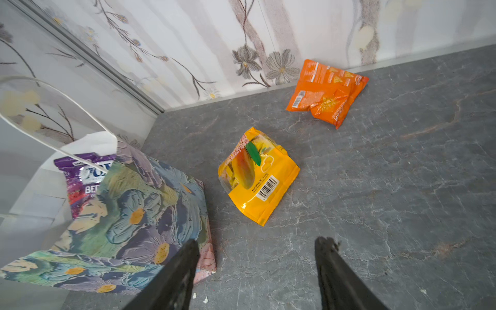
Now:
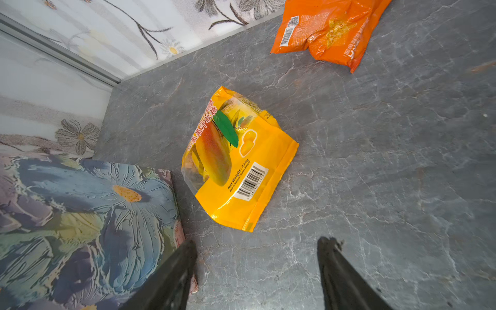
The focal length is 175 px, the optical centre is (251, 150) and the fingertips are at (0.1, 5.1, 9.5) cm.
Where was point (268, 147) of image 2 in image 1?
[280, 167]
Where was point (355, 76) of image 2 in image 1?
[338, 131]
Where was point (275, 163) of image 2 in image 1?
[284, 178]
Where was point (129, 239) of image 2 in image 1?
[187, 213]
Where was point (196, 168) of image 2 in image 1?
[228, 178]
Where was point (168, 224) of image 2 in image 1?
[203, 215]
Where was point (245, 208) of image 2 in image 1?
[261, 206]
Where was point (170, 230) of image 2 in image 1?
[204, 219]
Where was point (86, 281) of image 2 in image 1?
[169, 226]
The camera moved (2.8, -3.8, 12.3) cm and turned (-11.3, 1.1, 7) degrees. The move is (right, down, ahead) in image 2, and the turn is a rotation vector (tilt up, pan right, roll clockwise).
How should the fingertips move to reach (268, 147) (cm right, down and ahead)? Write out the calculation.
Same point in image 1: (280, 167)
Lens distortion: small, but non-square pixels can throw off triangulation
Depth by eye ~ 20.1 cm
Right of the camera = (x - centre x) * depth / focal length = (268 - 251) * 20.1 / 175 = 2.0 cm
Down from the camera = (y - centre y) * depth / focal length = (147 - 150) * 20.1 / 175 = -0.3 cm
From the fingertips = (right, down, depth) - fingertips = (2.0, -0.3, 20.1) - (0.1, 5.1, 9.5) = (1.9, -5.4, 10.6) cm
Would the fingertips close on that exact spot? no
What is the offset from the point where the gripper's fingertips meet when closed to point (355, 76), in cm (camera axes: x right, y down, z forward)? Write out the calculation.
Same point in image 1: (338, 131)
Lens distortion: small
Corrected for the turn = (338, 131) rotated by (11.3, -1.1, -7) degrees = (333, 84)
Disparity in x = 333 - 355 = -22 px
Pixels from centre = 333 - 251 = 82 px
Depth = (focal length * move right - pixels from centre * move ahead) / disparity = (175 * 2.8 - 82 * 12.3) / (-22) = (490 - 1008.6) / (-22) = -518.6 / (-22) = 23.6 cm
Right of the camera ~ 14.0 cm
Down from the camera ~ -9.3 cm
From the fingertips = (right, down, depth) - fingertips = (14.0, -9.3, 23.6) - (0.1, 5.1, 9.5) = (13.9, -14.4, 14.1) cm
Would the fingertips close on that exact spot? no
